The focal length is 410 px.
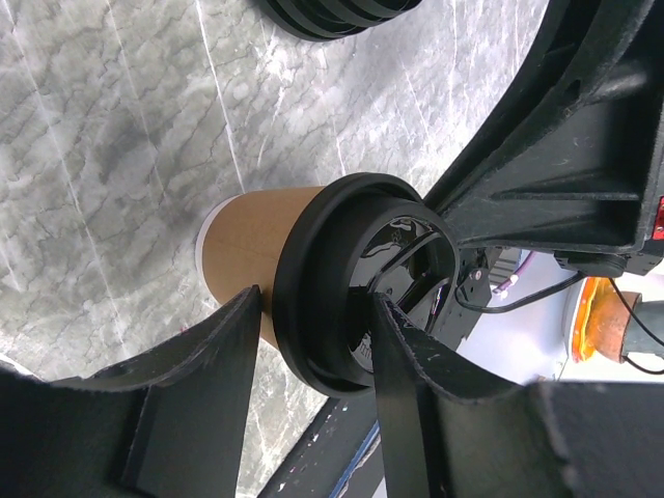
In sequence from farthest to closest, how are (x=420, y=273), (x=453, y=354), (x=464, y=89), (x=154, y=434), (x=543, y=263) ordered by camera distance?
(x=543, y=263) > (x=464, y=89) > (x=420, y=273) > (x=453, y=354) > (x=154, y=434)

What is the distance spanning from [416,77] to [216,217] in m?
0.20

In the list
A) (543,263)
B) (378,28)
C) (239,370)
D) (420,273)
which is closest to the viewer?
(239,370)

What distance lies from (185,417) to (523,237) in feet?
0.48

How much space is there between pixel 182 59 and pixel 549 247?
17.8cm

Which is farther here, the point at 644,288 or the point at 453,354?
the point at 644,288

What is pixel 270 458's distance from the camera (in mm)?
267

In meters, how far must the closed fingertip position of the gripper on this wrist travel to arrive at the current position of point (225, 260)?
0.05

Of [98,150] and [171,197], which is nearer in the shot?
[98,150]

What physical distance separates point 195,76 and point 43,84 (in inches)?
2.44

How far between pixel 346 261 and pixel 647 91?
10.5 cm

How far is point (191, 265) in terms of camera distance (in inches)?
8.01

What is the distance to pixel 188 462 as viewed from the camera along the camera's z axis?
75mm

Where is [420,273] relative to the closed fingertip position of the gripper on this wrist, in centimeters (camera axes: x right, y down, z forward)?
(4.2, -0.9, 1.4)

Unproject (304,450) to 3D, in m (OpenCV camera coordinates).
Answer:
(-0.019, 0.142, 0.289)

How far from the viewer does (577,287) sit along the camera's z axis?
0.68 m

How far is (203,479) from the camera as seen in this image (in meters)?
0.08

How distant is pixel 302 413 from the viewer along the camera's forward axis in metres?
0.28

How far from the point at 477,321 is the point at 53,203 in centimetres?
41.1

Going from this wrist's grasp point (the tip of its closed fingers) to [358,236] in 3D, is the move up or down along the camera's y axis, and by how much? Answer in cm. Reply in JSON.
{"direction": "up", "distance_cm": 2.3}

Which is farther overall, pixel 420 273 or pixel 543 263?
pixel 543 263

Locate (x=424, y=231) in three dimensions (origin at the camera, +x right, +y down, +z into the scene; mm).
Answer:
(35, -7, 153)

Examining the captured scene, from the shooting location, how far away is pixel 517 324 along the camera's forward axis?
551 millimetres

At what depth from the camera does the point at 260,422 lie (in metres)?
0.26

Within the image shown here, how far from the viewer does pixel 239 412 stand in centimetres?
11.4

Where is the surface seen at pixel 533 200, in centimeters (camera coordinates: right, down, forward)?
(7.9, -2.0, 15.7)

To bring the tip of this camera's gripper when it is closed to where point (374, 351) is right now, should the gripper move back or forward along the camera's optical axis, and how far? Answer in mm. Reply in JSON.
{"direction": "back", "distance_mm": 21}
